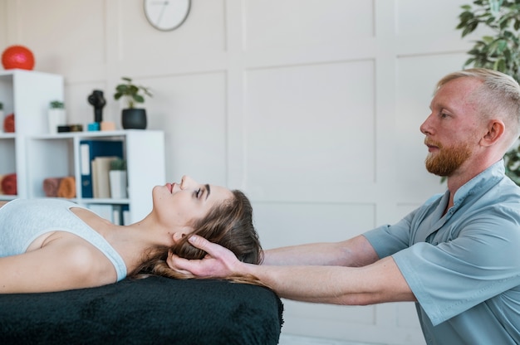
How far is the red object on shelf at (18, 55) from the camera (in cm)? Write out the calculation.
Endpoints: (1, 57), (34, 57)
True span: about 21.6 cm
Apparent span = 34 - 1 = 33 px
Focal length: about 550 px
Depth = focal length * true span / apparent span = 550 * 21.6 / 33 = 360.0 cm
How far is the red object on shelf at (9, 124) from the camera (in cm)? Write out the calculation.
Endpoints: (10, 113), (10, 132)
True span: about 12.7 cm
Apparent span = 132 - 113 = 19 px
Depth = focal length * true span / apparent span = 550 * 12.7 / 19 = 367.6 cm
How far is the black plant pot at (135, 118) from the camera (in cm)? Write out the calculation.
Endpoints: (121, 119), (147, 119)
True span: about 15.4 cm
Apparent span = 147 - 121 = 26 px
Depth = focal length * true span / apparent span = 550 * 15.4 / 26 = 325.8 cm
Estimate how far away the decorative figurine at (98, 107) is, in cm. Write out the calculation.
Endpoints: (92, 91), (102, 121)
True span: about 19.7 cm
Apparent span = sqrt((102 - 92)^2 + (121 - 91)^2) = 32 px
Depth = focal length * true span / apparent span = 550 * 19.7 / 32 = 338.6 cm
